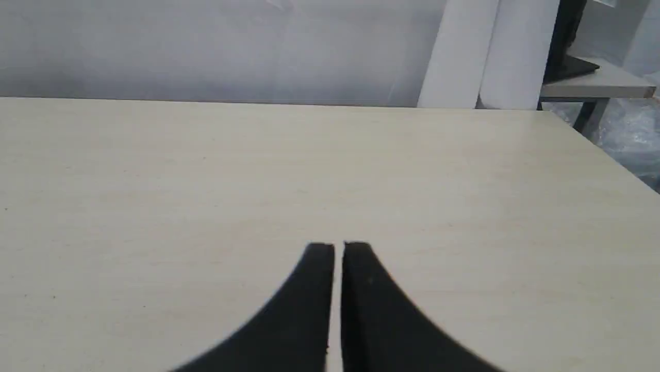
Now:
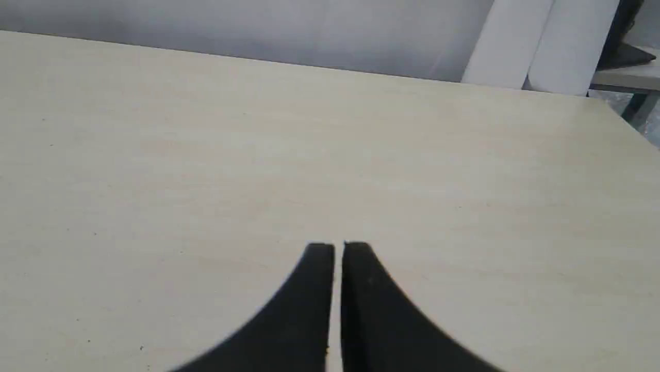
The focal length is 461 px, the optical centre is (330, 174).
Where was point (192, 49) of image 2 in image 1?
[151, 97]
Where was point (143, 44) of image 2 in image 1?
[101, 97]
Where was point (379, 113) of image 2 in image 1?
[340, 144]
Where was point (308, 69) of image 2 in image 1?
[268, 107]
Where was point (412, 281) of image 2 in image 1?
hidden
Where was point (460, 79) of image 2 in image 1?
[415, 104]
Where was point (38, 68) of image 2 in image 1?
out of view
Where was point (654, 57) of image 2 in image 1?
[597, 66]
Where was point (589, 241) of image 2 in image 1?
[550, 249]
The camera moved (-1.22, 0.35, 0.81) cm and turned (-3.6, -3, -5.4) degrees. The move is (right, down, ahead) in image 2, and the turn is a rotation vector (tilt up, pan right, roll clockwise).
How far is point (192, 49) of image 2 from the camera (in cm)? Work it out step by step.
Same point in image 1: (151, 97)
Lens distortion: small
Corrected for the turn = (151, 97) rotated by (3.6, 3, 5.4) degrees = (185, 53)
Disparity in x = 185 - 192 = -7 px, too small to triangulate
Estimated depth ≈ 69.1 cm
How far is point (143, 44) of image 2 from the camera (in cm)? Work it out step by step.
Same point in image 1: (101, 97)
Lens distortion: small
Corrected for the turn = (101, 97) rotated by (3.6, 3, 5.4) degrees = (137, 49)
Disparity in x = 137 - 143 = -6 px, too small to triangulate
Estimated depth ≈ 68.0 cm
